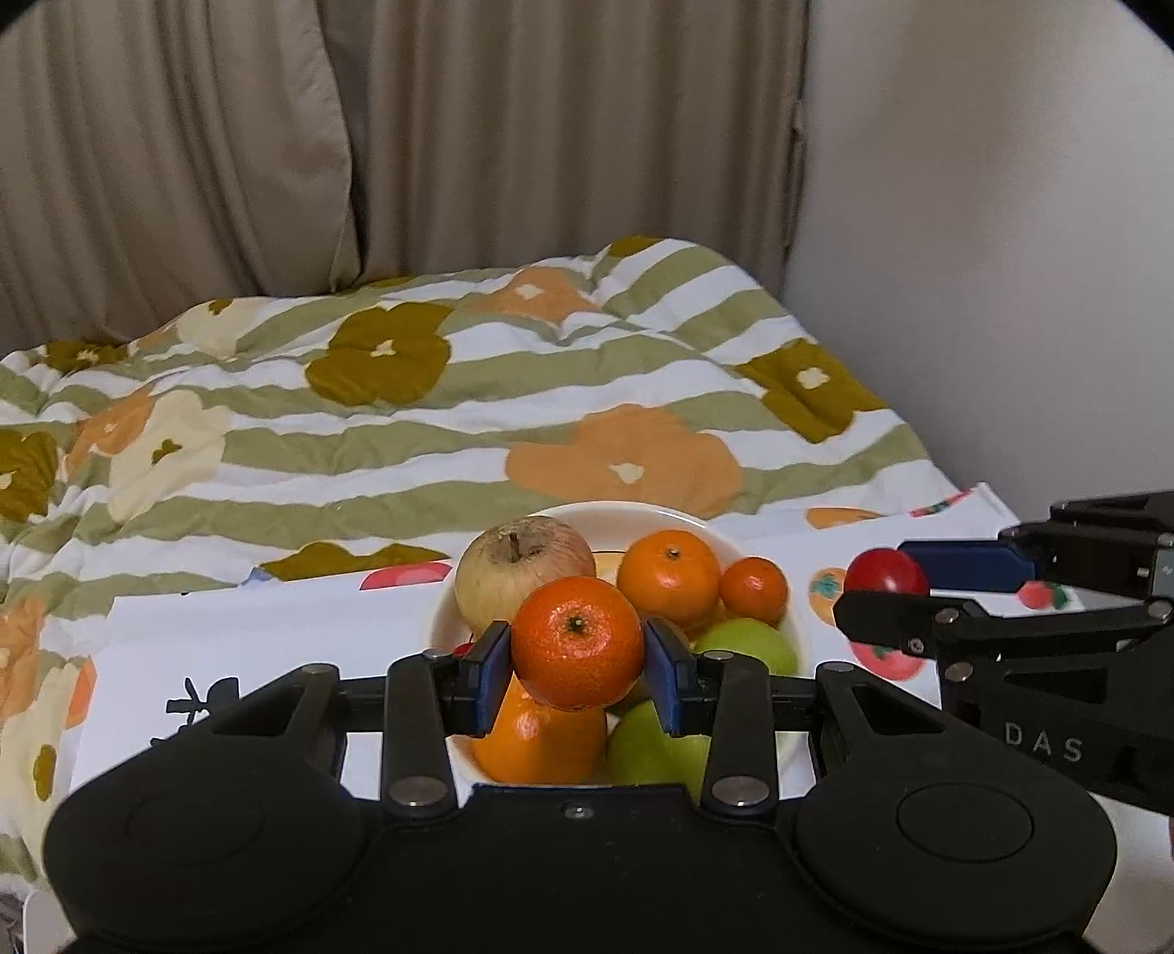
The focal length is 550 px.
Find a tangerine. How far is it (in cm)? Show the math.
Position in the image: (576, 643)
Edge pixels: (574, 577), (581, 710)
Size in the image = √((581 − 574)² + (710 − 577)²) = 133 px
Physical size ≈ 3.6 cm
Distance from the camera = focal length × physical size ÷ size in the image = 550 × 3.6 ÷ 133 = 14.9 cm
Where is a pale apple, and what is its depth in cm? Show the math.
Position in the image: (513, 573)
Edge pixels: (455, 600), (578, 532)
Size in the image = √((578 − 455)² + (600 − 532)²) = 141 px
Physical size ≈ 7.0 cm
Distance from the camera = focal length × physical size ÷ size in the image = 550 × 7.0 ÷ 141 = 27.3 cm
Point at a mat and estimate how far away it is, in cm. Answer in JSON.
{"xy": [256, 639], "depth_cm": 29.4}
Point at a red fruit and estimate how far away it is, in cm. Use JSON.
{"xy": [885, 573], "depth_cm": 16.0}
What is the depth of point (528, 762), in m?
0.21
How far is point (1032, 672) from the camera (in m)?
0.08
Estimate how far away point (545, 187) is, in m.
1.09
